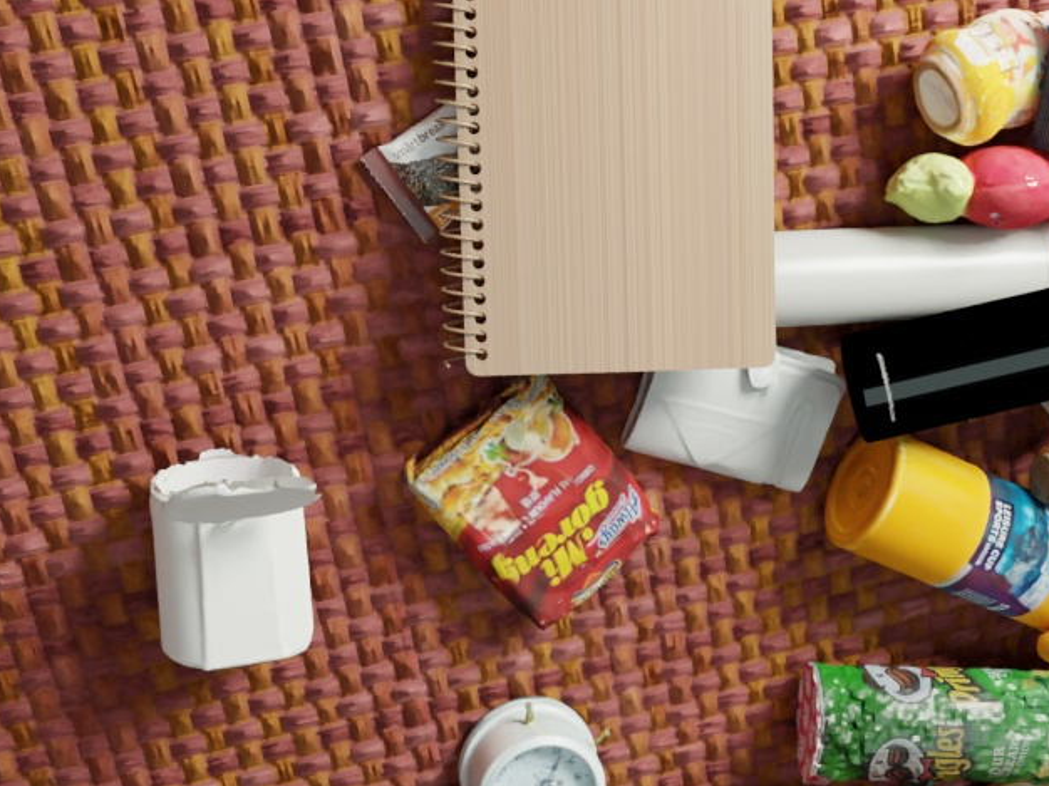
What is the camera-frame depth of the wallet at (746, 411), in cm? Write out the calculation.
Edge pixels: (640, 383), (828, 432)
Actual span across the view ≈ 11.0 cm
Apparent span = sqrt((828 - 640)^2 + (432 - 383)^2) = 194 px
Focal length ≈ 1540 px
Depth = focal length * actual span / apparent span = 1540 * 11.0 / 194 = 87.3 cm
